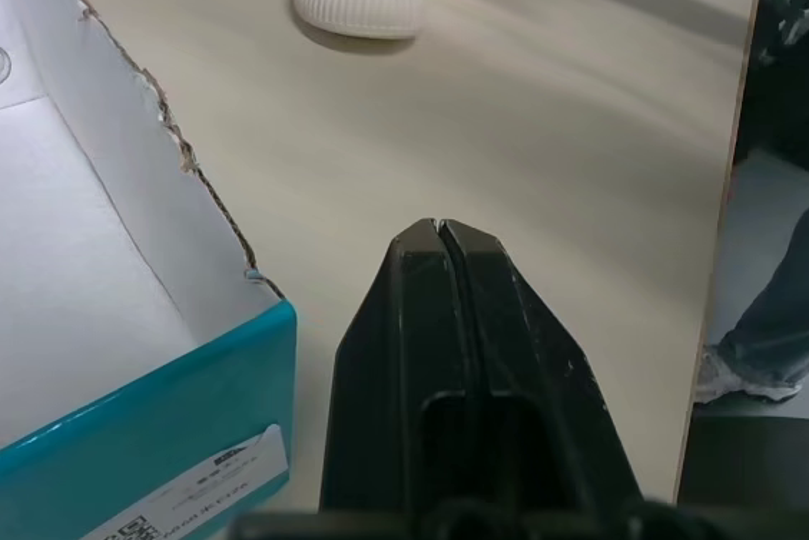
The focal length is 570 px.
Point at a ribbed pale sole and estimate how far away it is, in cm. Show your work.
Position in the image: (371, 3)
Edge pixels: (293, 1), (422, 3)
Size in the image = √((422 - 293)² + (3 - 1)²) = 129 px
Actual size ≈ 7.7 cm
Depth = focal length × actual size / size in the image = 570 × 7.7 / 129 = 34.0 cm
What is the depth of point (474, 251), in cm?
8.0
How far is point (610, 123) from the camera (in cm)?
31.3
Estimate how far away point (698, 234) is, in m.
0.261
